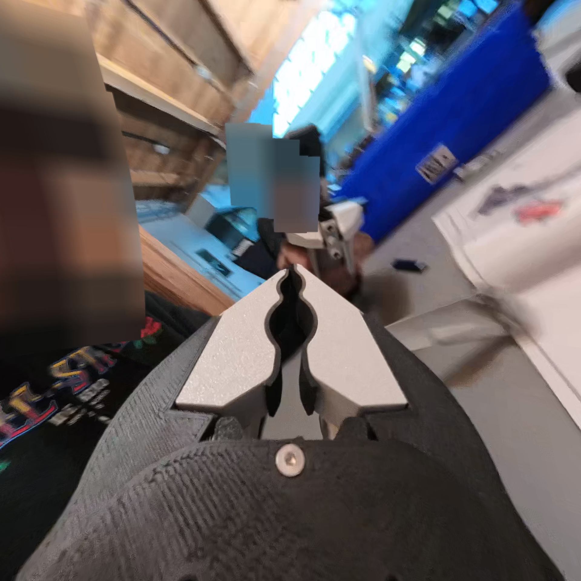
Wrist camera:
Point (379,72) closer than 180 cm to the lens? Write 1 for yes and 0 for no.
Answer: 0
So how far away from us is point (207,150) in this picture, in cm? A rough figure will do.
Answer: That's 500 cm.
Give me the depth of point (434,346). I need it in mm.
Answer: Its depth is about 160 mm.
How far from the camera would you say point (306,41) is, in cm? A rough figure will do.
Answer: Close to 440 cm.
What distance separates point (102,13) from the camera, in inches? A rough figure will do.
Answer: I'd say 90 in.
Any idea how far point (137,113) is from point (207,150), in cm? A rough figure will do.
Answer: I'd say 175 cm.
